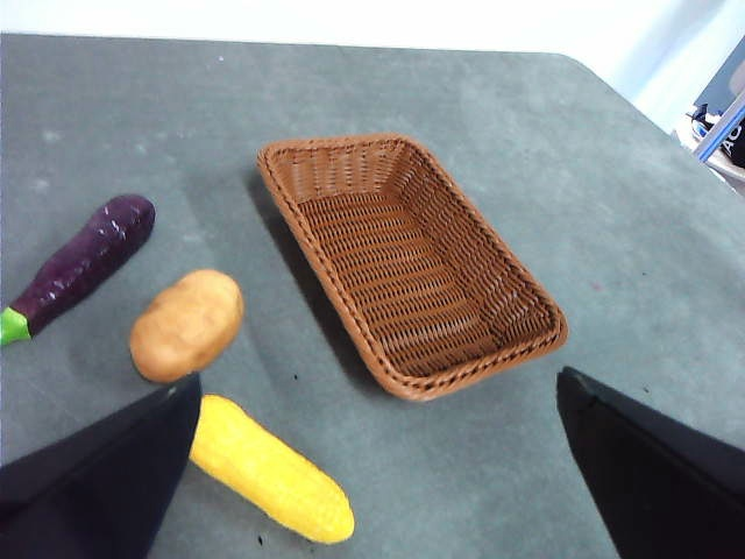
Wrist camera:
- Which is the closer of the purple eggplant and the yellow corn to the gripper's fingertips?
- The yellow corn
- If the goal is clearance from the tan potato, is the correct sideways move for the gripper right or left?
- Right
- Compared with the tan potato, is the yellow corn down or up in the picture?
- Down
